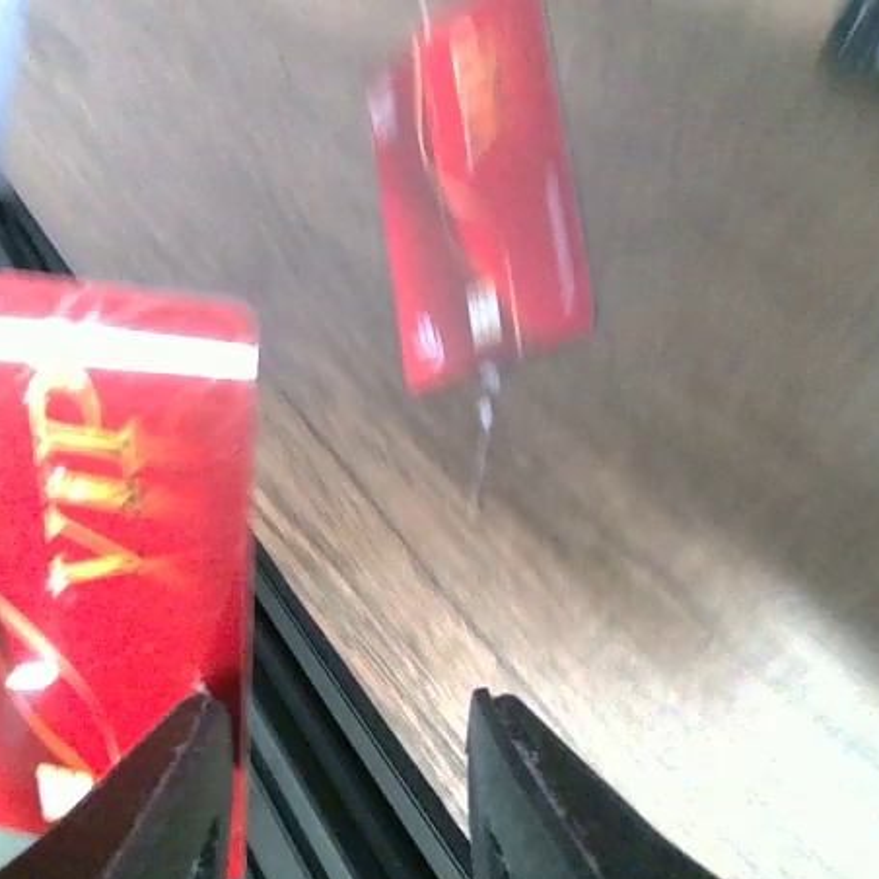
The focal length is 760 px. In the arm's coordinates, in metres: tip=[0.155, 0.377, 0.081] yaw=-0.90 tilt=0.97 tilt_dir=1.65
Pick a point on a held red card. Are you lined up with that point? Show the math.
Held red card: pixel (69, 564)
Where the gripper would land if lowered vertically: (349, 740)
Offset right in the image ≈ -0.018 m
Offset up in the image ≈ 0.022 m
Image right, in the arm's axes = (cos(yaw), sin(yaw)) = (cos(-0.90), sin(-0.90)) = (0.622, -0.783)
Image up, in the arm's axes = (-sin(yaw), cos(yaw)) = (0.783, 0.622)
Move = offset right * image right + offset up * image up = -0.018 * (0.622, -0.783) + 0.022 * (0.783, 0.622) = (0.006, 0.028) m
Goal = tip + move = (0.155, 0.377) + (0.006, 0.028) = (0.161, 0.405) m
Distance to move = sqrt(0.006^2 + 0.028^2) = 0.029 m
Lined up (within 0.02 m)? 0.029 >= 0.02, so no
